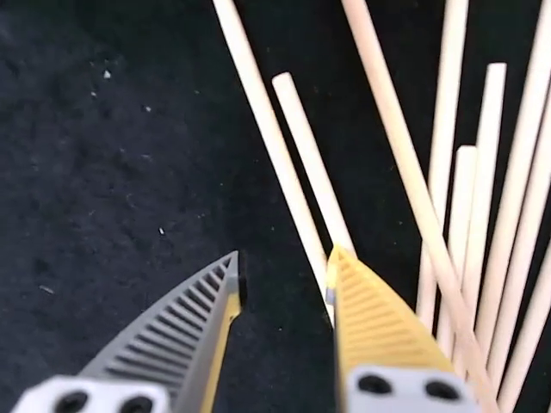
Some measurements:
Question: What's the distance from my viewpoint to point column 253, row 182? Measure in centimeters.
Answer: The camera is 12.4 cm from point column 253, row 182.

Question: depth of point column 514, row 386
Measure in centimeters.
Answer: I'd estimate 13.6 cm.

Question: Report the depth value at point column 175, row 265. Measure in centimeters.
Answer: Around 13.1 cm.

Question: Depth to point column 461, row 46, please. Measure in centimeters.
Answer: Roughly 11.4 cm.

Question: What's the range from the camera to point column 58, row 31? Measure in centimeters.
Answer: Roughly 11.6 cm from the viewpoint.

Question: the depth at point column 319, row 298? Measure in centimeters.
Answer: Around 13.3 cm.

